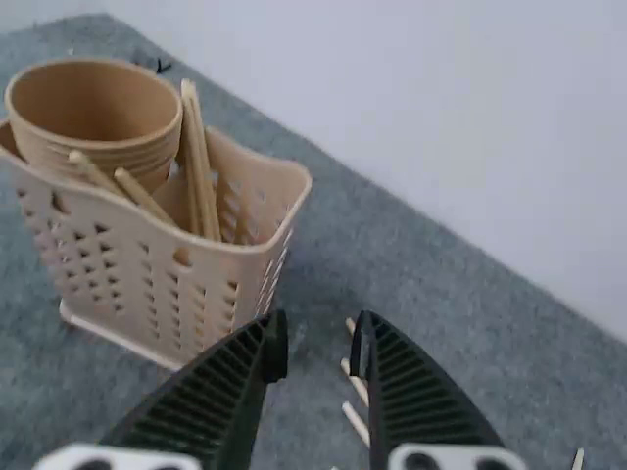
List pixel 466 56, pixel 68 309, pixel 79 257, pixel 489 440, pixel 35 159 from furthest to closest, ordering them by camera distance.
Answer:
pixel 466 56 → pixel 68 309 → pixel 79 257 → pixel 35 159 → pixel 489 440

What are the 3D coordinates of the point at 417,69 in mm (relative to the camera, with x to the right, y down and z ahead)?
(89, -156, 414)

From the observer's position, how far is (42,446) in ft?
0.848

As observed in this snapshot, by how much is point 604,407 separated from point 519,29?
0.310m

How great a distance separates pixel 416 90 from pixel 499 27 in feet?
0.293

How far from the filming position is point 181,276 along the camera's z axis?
0.234 m

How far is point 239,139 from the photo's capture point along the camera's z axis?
49.8 centimetres

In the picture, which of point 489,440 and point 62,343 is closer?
point 489,440

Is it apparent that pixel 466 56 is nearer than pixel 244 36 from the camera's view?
Yes

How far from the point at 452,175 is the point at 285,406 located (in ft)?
0.913

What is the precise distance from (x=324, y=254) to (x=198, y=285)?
18.3 cm

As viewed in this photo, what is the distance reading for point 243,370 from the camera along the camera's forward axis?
10.1cm

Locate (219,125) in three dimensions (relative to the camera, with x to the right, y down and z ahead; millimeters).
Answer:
(-117, -126, 507)

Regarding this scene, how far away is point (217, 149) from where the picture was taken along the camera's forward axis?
269 mm

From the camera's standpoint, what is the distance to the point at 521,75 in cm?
36.7

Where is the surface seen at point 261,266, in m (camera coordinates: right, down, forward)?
(-0.031, 0.016, 0.223)

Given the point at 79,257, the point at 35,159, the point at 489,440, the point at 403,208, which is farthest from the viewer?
the point at 403,208

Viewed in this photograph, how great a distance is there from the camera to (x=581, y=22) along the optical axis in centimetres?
32.7

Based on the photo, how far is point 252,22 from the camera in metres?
0.499

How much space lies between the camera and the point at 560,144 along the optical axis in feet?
1.235

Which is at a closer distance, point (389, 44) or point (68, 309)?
point (68, 309)

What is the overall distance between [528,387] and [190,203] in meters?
0.294

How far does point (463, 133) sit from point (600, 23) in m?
0.133
